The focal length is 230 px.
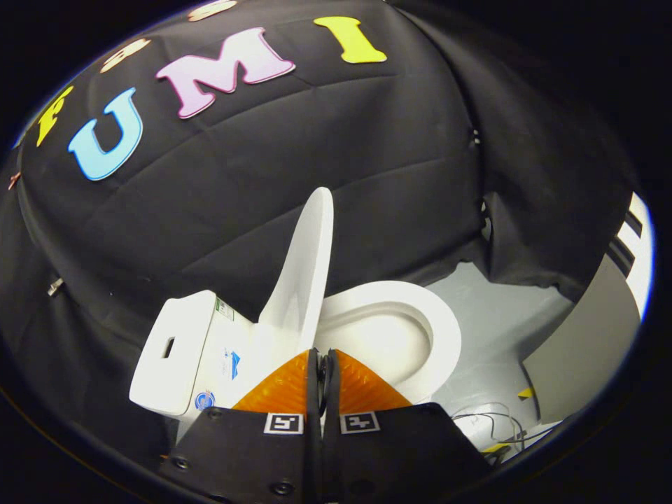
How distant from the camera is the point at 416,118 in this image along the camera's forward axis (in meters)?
0.611

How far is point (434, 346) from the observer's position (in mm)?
388

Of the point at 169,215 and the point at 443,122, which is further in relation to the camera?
the point at 443,122

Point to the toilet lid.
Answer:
[306, 269]

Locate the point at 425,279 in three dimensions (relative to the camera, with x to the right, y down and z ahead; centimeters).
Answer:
(39.5, 13.5, 94.4)

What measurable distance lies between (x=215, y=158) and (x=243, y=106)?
19.3 cm

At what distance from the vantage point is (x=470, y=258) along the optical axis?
992 mm

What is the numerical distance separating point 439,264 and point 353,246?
45.2 centimetres

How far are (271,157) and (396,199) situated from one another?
435 mm

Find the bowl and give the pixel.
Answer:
[422,329]

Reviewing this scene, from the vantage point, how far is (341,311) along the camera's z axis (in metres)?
0.530

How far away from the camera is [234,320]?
0.515m

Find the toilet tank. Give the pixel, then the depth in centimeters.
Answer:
[176,350], 34.5 centimeters

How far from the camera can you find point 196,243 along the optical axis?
2.098ft

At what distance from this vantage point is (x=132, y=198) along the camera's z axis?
1.599 ft

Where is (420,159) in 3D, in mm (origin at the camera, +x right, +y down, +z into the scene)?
(294, -365, 698)

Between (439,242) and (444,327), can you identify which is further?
(439,242)

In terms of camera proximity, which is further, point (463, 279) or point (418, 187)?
point (463, 279)

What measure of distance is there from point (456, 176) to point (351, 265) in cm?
58.0

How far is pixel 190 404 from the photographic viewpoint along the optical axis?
0.779 feet
